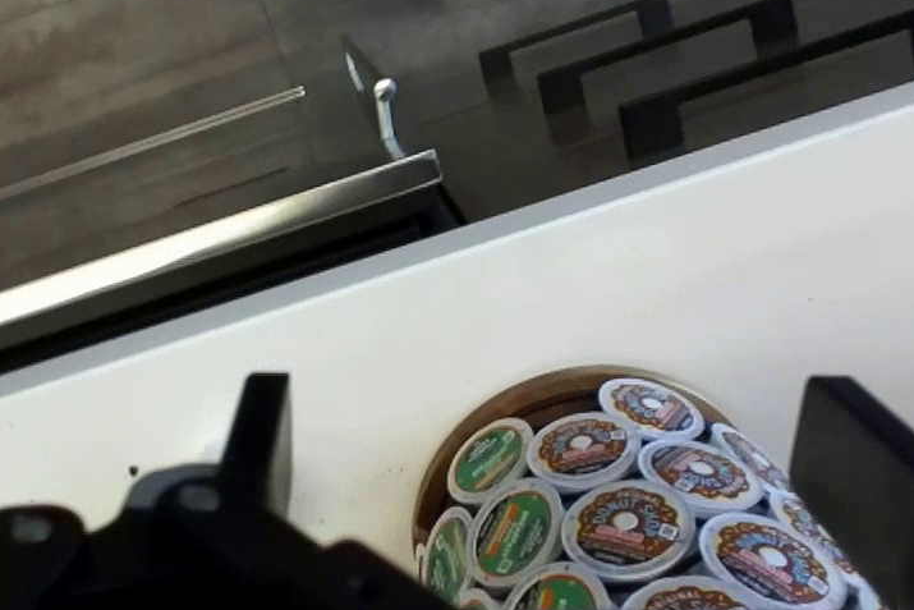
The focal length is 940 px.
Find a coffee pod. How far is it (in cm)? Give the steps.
Location: (628, 523)
Endpoints: (561, 531), (696, 531)
Size in pixels = 696 - 561 = 135 px
Actual size ≈ 4.9 cm
Depth = focal length · actual size / size in pixels = 940 · 4.9 / 135 = 34.1 cm
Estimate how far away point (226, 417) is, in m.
0.493
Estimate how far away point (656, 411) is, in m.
0.441
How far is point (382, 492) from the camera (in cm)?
51.3
